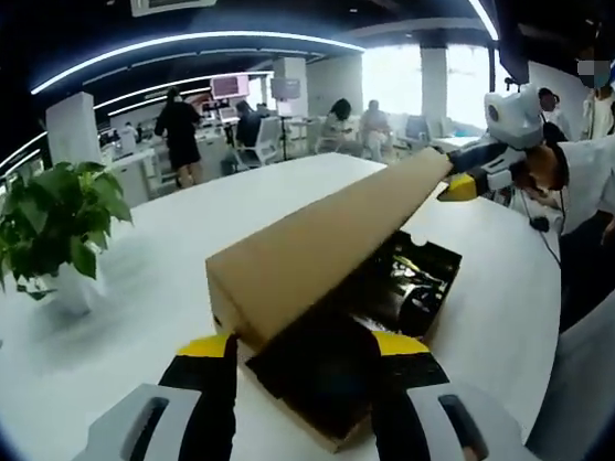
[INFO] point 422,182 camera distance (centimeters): 19
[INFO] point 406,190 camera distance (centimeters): 18
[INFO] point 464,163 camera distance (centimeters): 26
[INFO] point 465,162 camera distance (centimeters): 26
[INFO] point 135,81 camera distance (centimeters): 354
